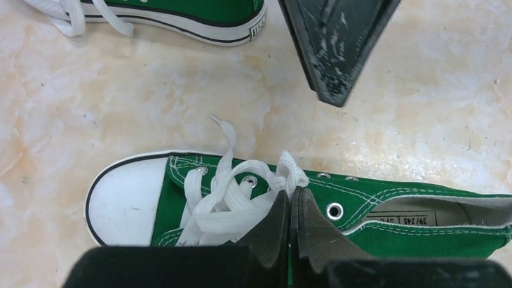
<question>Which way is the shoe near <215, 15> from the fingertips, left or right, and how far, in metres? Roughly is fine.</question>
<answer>Compared with the fingertips, the shoe near <215, 15> sits off to the side by 0.07 m to the left.</answer>
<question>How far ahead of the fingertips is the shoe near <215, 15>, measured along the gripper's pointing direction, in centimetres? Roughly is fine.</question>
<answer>The approach depth from the fingertips to the shoe near <215, 15> is about 16 cm.</answer>
